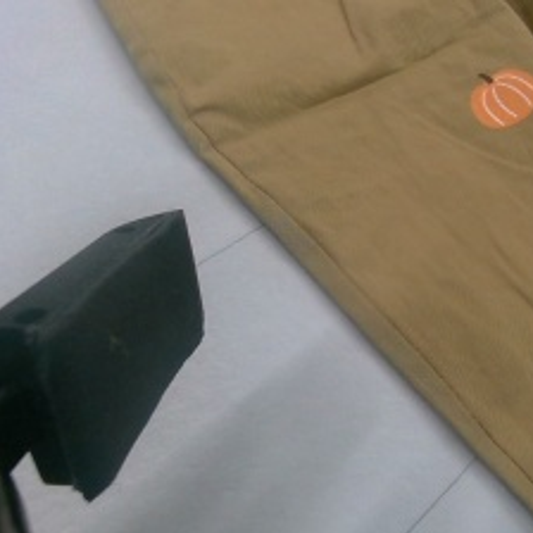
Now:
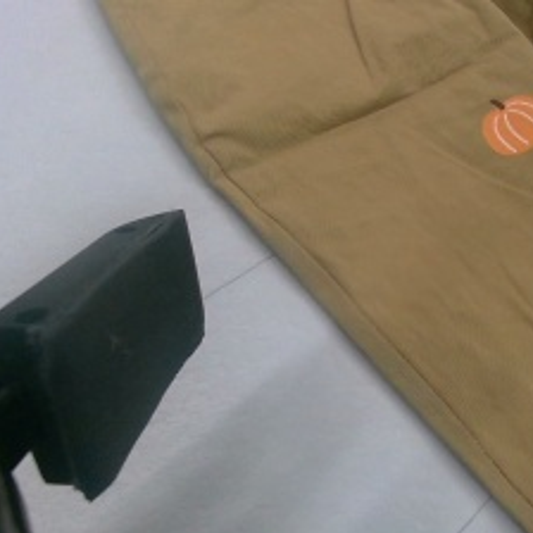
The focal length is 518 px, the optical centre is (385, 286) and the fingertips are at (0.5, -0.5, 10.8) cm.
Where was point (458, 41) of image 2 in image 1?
[446, 16]
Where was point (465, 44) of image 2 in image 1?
[453, 18]
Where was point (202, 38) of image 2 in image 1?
[191, 14]
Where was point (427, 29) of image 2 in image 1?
[415, 4]
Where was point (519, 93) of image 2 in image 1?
[508, 67]
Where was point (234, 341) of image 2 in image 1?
[228, 318]
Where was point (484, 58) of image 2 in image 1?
[472, 32]
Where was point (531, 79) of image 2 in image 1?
[520, 53]
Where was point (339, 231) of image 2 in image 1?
[326, 202]
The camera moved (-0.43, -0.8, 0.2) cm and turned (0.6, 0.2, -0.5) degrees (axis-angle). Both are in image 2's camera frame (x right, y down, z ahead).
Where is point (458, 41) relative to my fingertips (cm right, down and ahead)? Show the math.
Same point in image 1: (446, 16)
Lens distortion: small
Corrected for the turn = (446, 16) rotated by (-0.6, -0.2, 0.5) degrees = (446, 24)
Disparity in y = 24 - 41 = -17 px
Pixels from centre = 24 - 286 = -262 px
Depth = (focal length × move down - pixels from centre × move ahead) / disparity = (518 × (-0.8) - (-262) × 0.2) / (-17) = (-414.4 - (-52.4)) / (-17) = -362 / (-17) = 21.3 cm
Right of the camera = (x - centre x) × depth / focal length = (458 - 385) × 21.3 / 518 = 3.0 cm
Down from the camera = (y - centre y) × depth / focal length = (41 - 286) × 21.3 / 518 = -10.1 cm
Offset = (right, down, depth) - fingertips = (3.0, -10.1, 21.3) - (0.5, -0.5, 10.8) = (2.5, -9.6, 10.5) cm
Would closing now pinch that exact spot? no
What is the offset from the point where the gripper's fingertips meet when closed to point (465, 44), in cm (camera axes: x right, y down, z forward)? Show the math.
Same point in image 1: (453, 18)
Lens distortion: small
Corrected for the turn = (453, 18) rotated by (-0.6, -0.2, 0.5) degrees = (453, 26)
Disparity in y = 26 - 44 = -18 px
Pixels from centre = 26 - 286 = -260 px
Depth = (focal length × move down - pixels from centre × move ahead) / disparity = (518 × (-0.8) - (-260) × 0.2) / (-18) = (-414.4 - (-52)) / (-18) = -362.4 / (-18) = 20.1 cm
Right of the camera = (x - centre x) × depth / focal length = (465 - 385) × 20.1 / 518 = 3.1 cm
Down from the camera = (y - centre y) × depth / focal length = (44 - 286) × 20.1 / 518 = -9.4 cm
Offset = (right, down, depth) - fingertips = (3.1, -9.4, 20.1) - (0.5, -0.5, 10.8) = (2.6, -8.9, 9.3) cm
Would closing now pinch that exact spot? no
